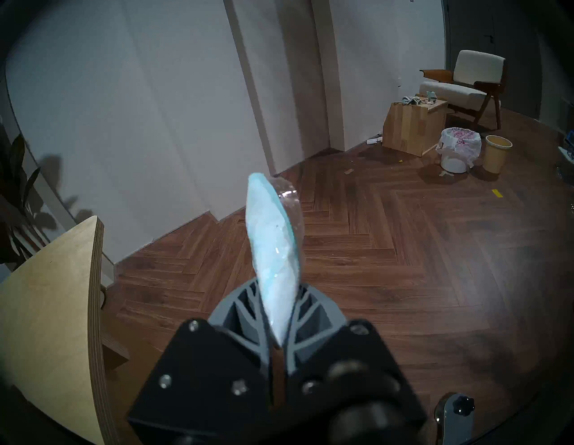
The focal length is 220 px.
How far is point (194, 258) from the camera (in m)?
1.295
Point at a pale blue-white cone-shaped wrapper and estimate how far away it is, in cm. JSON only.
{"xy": [273, 248], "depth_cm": 9.5}
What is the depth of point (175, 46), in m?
0.947
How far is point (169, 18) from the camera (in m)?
0.862
